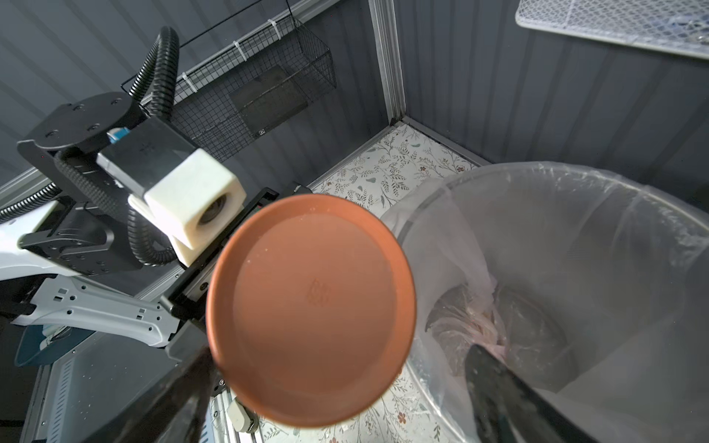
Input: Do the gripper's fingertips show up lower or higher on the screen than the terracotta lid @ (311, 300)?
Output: lower
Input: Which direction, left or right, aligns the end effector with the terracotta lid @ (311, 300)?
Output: left
